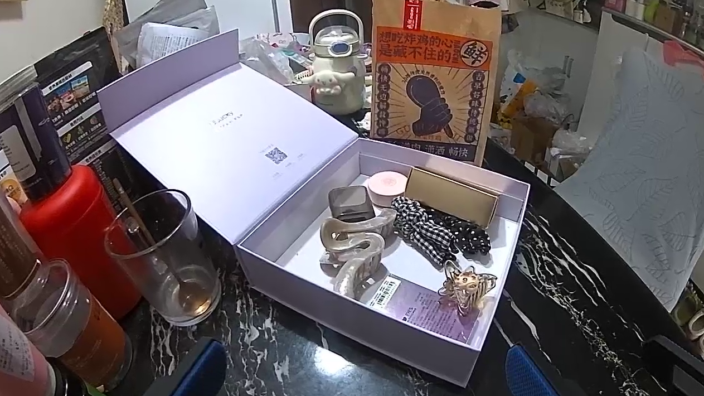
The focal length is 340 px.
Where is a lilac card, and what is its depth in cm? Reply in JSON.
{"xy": [418, 306], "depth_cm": 28.5}
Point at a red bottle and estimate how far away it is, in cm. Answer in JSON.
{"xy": [68, 223], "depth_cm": 21.6}
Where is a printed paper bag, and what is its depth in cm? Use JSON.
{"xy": [434, 54], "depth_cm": 34.9}
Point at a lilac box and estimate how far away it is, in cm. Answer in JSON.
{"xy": [257, 157], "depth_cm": 34.9}
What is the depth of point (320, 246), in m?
0.36
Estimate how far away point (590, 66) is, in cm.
156.9
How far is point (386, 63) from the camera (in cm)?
36.4
